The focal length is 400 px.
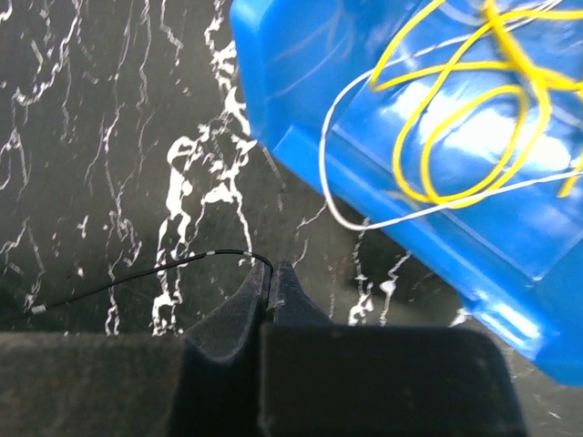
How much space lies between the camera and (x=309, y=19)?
4.79 inches

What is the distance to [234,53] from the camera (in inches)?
9.00

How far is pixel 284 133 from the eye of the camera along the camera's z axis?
16.3 cm

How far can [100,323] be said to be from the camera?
0.286 metres

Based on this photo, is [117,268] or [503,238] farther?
[117,268]

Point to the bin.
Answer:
[453, 215]

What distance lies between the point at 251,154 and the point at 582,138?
162 mm

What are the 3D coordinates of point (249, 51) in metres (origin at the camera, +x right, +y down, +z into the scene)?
(-0.012, -0.049, 0.115)

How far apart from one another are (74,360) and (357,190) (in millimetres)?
133

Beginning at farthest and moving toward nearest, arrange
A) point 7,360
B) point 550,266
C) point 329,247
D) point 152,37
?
1. point 152,37
2. point 329,247
3. point 550,266
4. point 7,360

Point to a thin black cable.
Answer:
[134, 274]

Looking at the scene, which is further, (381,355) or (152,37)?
(152,37)

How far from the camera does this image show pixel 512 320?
0.464 ft

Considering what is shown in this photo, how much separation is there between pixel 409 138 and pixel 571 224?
0.082 m

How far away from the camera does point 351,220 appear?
21.5 centimetres

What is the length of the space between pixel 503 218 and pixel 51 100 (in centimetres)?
29.8

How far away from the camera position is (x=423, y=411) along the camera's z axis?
0.096ft

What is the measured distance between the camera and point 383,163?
0.654 ft

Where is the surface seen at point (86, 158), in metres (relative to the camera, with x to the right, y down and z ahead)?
(-0.143, -0.041, 0.274)
